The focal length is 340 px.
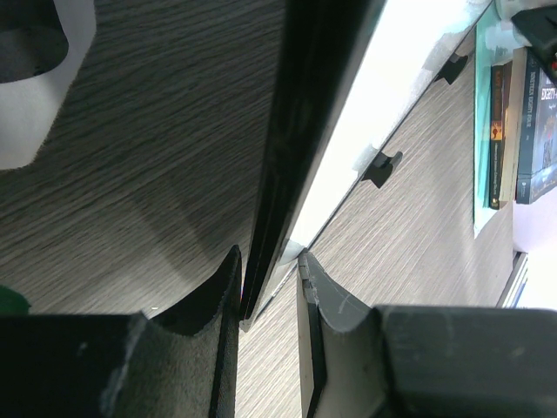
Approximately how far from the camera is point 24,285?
4.80 inches

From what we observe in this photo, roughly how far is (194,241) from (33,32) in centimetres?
10.8

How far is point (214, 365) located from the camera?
0.233 feet

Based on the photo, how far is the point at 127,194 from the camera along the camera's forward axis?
0.467 feet

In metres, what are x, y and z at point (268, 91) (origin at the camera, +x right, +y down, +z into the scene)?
(-0.006, -0.065, 0.186)

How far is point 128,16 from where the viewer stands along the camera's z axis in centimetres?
13.3

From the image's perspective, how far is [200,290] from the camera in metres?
0.097

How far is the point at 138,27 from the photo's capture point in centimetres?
13.6

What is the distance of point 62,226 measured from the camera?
127 millimetres

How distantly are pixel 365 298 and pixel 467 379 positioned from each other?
0.885 ft

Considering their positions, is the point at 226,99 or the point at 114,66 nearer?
the point at 114,66

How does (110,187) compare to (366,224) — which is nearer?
(110,187)

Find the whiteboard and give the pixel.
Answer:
(296, 130)

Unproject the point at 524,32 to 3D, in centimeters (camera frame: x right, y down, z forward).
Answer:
(26.7, -19.4, 36.8)

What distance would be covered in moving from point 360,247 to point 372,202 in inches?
1.46

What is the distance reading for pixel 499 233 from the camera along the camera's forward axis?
1.808 feet

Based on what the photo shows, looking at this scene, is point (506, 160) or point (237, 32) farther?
point (506, 160)

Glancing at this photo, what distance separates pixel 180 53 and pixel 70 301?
11.3cm
